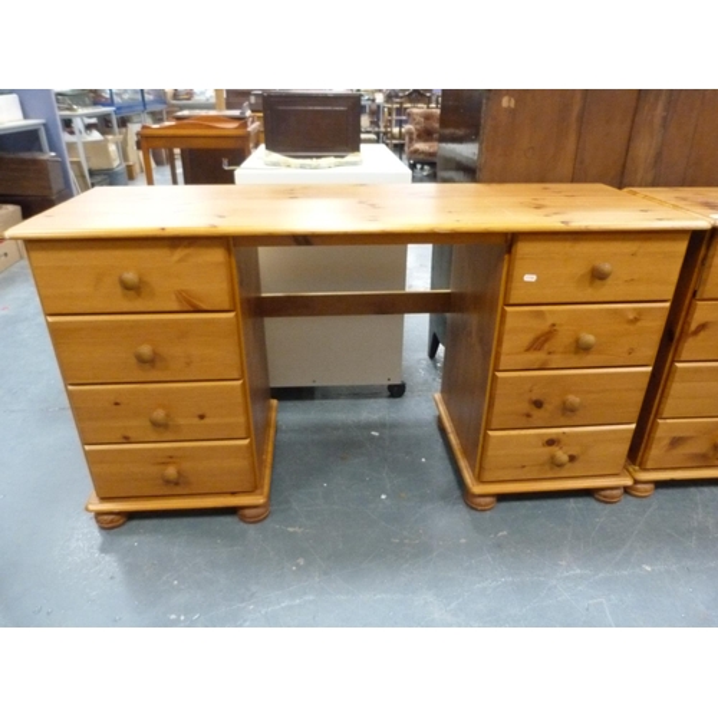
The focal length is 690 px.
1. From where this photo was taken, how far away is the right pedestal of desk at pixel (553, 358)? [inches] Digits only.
65.9
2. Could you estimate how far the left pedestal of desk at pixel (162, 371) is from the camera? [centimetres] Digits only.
161.4
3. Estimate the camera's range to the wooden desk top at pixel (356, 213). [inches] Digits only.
63.1
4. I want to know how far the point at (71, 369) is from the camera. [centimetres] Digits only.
159.0
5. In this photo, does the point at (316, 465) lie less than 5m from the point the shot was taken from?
Yes.
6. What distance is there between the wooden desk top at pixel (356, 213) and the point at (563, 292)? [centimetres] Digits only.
51.5
